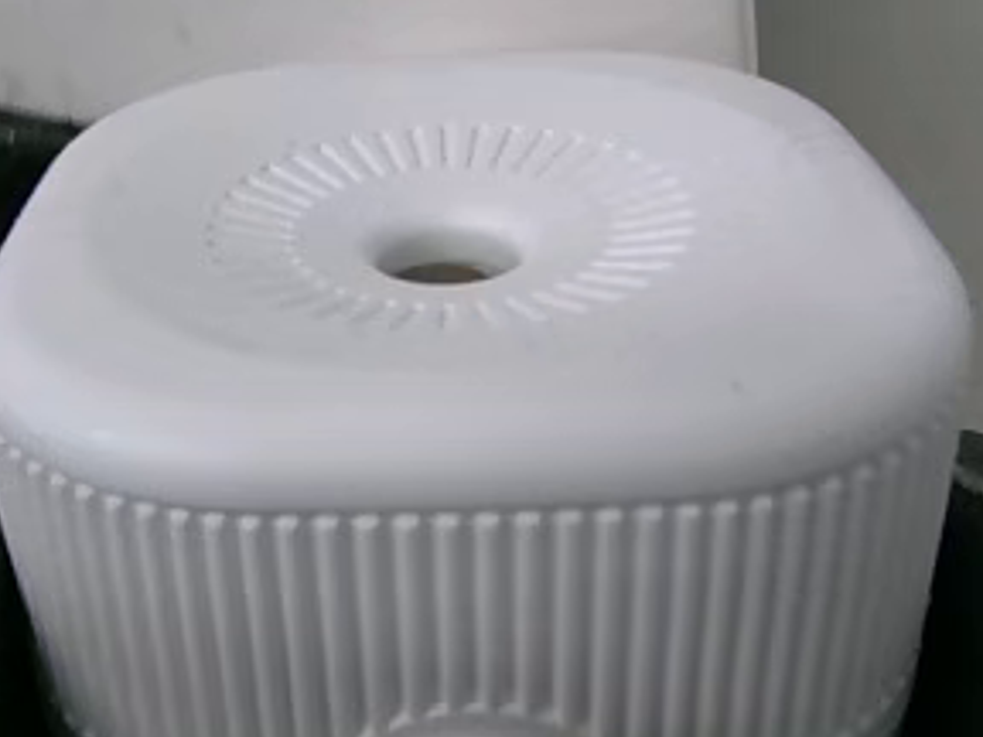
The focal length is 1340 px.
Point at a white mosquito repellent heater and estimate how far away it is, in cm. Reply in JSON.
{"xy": [465, 424], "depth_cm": 6.2}
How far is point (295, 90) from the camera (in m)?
0.10
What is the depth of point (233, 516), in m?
0.06
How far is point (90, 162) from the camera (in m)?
0.09
